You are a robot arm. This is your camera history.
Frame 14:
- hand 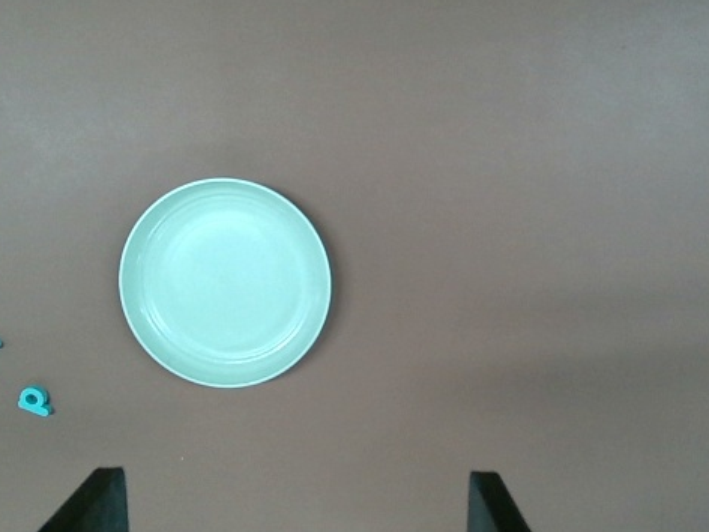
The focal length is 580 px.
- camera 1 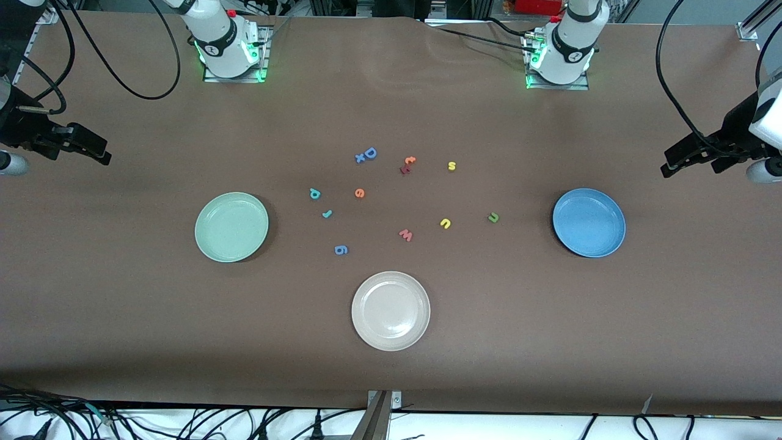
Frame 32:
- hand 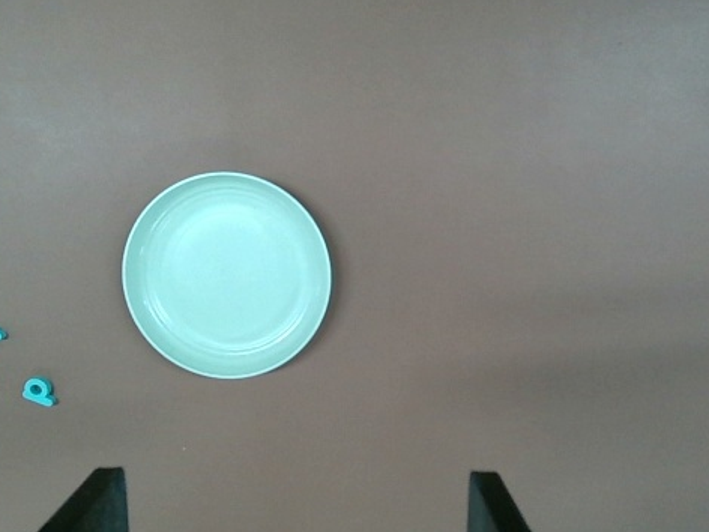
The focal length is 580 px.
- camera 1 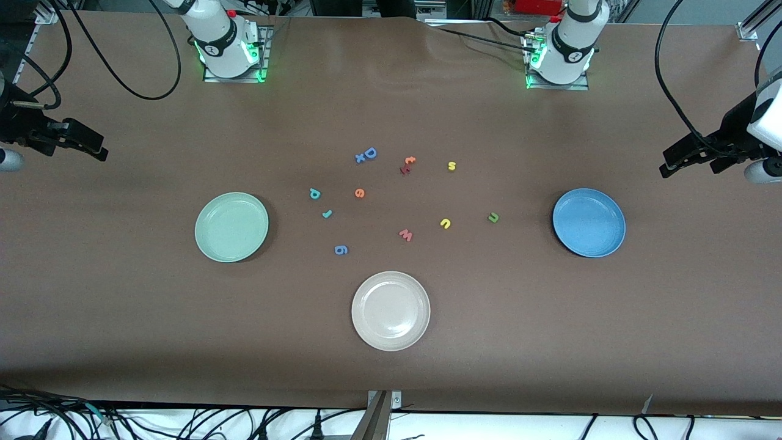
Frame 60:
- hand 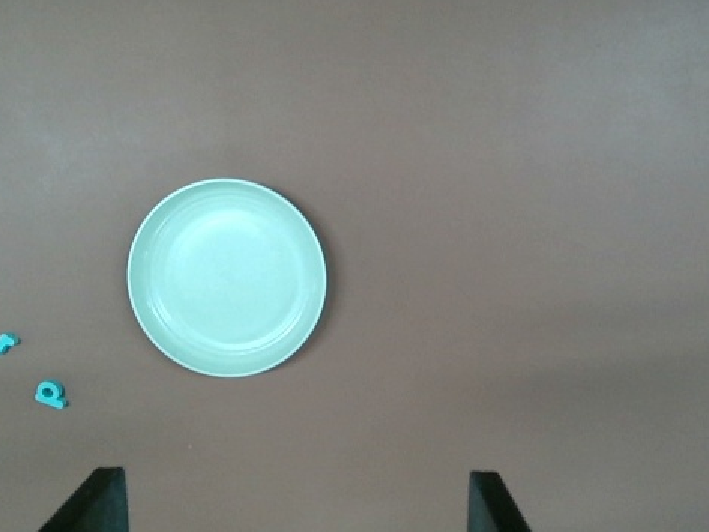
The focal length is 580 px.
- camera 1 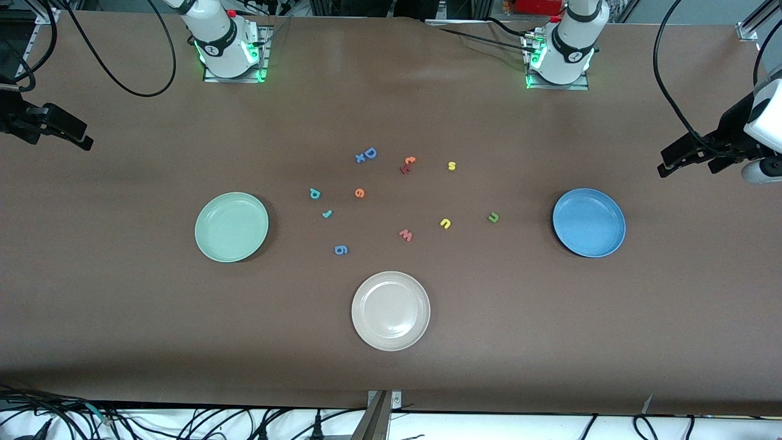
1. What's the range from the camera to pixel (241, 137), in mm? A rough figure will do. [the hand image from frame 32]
557mm
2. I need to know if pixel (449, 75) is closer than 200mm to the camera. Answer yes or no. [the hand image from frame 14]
no
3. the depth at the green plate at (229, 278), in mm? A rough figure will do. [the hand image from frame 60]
593mm
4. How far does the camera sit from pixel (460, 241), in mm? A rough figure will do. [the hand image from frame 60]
595mm
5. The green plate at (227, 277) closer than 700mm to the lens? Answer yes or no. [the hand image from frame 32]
yes
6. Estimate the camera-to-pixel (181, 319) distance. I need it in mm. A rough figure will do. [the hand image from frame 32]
571mm
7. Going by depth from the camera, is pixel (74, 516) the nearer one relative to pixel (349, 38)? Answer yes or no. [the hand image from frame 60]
yes
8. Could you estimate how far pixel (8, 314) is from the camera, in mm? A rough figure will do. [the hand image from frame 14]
567mm
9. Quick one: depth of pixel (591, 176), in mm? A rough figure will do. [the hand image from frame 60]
588mm
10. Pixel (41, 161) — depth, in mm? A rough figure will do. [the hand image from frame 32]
556mm
